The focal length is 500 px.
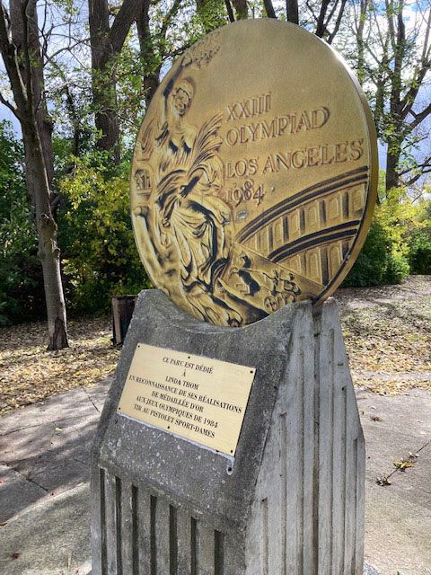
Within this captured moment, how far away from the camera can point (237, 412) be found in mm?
1937

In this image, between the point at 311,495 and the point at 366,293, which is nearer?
the point at 311,495

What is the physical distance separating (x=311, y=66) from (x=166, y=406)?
1.53 meters

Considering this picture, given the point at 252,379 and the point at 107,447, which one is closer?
the point at 252,379

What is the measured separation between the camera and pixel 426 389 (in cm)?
567

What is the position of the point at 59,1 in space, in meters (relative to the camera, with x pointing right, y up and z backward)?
(-2.78, 5.10, -8.93)

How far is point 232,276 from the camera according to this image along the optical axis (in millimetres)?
2277

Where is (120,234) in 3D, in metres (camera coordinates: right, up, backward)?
(-2.01, 1.13, -10.63)

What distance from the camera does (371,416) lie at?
479 centimetres

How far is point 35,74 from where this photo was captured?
1043 centimetres

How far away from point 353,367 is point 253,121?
5.36m

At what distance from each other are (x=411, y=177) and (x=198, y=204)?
20.7m

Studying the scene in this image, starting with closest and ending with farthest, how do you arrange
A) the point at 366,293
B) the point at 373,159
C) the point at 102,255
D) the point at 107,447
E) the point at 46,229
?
the point at 373,159
the point at 107,447
the point at 46,229
the point at 102,255
the point at 366,293

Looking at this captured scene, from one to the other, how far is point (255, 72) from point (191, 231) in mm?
760

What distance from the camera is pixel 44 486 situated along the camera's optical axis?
3594 mm

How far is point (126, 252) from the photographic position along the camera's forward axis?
35.0 ft

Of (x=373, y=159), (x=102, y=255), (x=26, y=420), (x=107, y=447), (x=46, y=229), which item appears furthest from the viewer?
(x=102, y=255)

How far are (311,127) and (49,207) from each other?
21.6ft

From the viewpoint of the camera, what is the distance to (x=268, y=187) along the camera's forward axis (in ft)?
6.91

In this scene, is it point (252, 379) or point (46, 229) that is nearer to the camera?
point (252, 379)

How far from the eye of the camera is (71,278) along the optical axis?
35.2 feet

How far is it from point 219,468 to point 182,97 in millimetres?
1711

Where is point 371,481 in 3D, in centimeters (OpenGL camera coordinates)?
(108, -134, -347)
